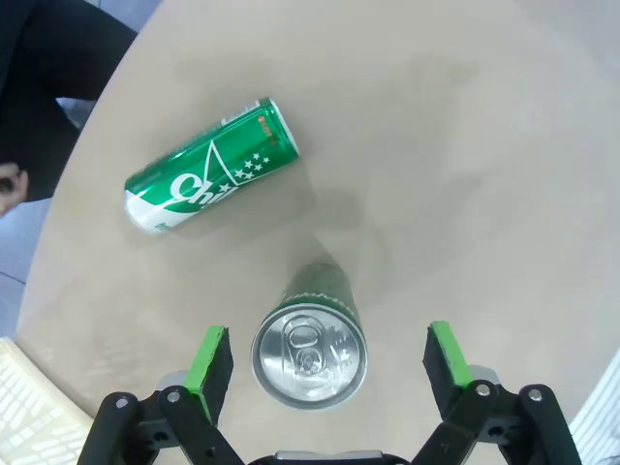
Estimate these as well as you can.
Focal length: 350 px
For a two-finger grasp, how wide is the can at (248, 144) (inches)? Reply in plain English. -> Approximately 1.9 inches.
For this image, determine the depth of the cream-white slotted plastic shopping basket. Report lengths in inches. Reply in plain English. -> It's about 9.8 inches away.
